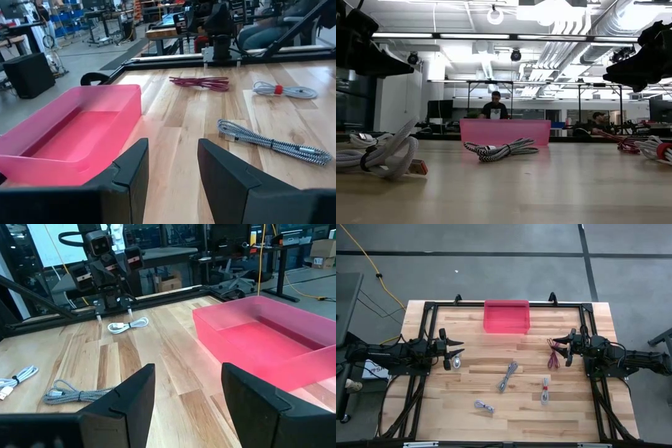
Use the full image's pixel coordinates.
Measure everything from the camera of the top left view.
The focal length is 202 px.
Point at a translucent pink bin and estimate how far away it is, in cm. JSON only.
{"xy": [71, 134], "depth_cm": 42.6}
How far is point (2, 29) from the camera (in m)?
3.267
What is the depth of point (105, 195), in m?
0.038
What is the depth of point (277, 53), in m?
0.649
